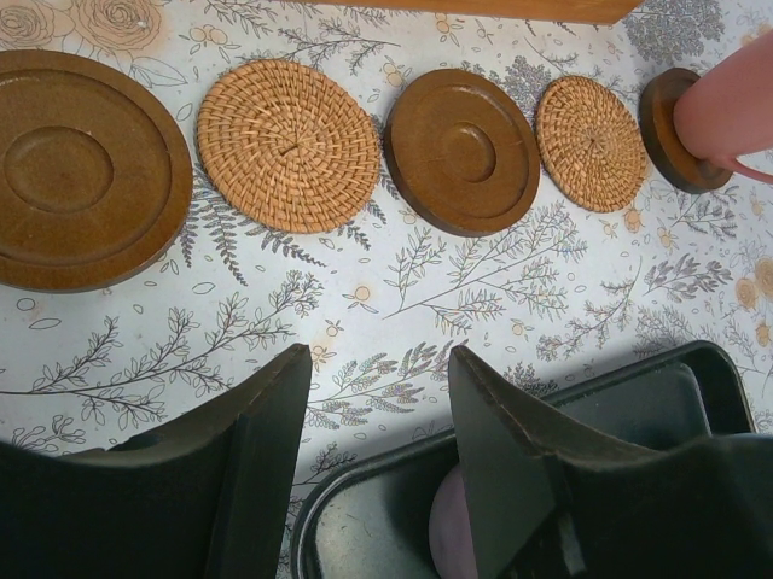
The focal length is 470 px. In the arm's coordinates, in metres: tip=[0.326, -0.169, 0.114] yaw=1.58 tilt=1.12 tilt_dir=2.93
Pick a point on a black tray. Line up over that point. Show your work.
Black tray: at (364, 521)
Going straight down, the gripper lands at: (298, 368)
Offset right in the picture ≈ 0.036 m
Offset up in the picture ≈ -0.078 m
Picture right, in the arm's axes = (cos(yaw), sin(yaw)) = (cos(1.58), sin(1.58)) = (-0.009, 1.000)
Picture up, in the arm's axes = (-sin(yaw), cos(yaw)) = (-1.000, -0.009)
Move = offset right × picture right + offset up × picture up = 0.036 × (-0.009, 1.000) + (-0.078) × (-1.000, -0.009) = (0.078, 0.037) m
Target = tip + move = (0.326, -0.169) + (0.078, 0.037) = (0.404, -0.132) m
Length of the move = √(0.078² + 0.037²) = 0.086 m
Lined up already (within 0.02 m)? 0.086 ≥ 0.02, so no
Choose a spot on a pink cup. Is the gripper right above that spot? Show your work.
Pink cup: at (722, 115)
Going straight down, the gripper lands at: (298, 368)
Offset right in the picture ≈ 0.298 m
Offset up in the picture ≈ 0.190 m
Picture right, in the arm's axes = (cos(yaw), sin(yaw)) = (cos(1.58), sin(1.58)) = (-0.009, 1.000)
Picture up, in the arm's axes = (-sin(yaw), cos(yaw)) = (-1.000, -0.009)
Move = offset right × picture right + offset up × picture up = 0.298 × (-0.009, 1.000) + 0.190 × (-1.000, -0.009) = (-0.193, 0.296) m
Target = tip + move = (0.326, -0.169) + (-0.193, 0.296) = (0.133, 0.127) m
Length of the move = √((-0.193)² + 0.296²) = 0.353 m
Lined up (within 0.02 m)? 0.353 ≥ 0.02, so no
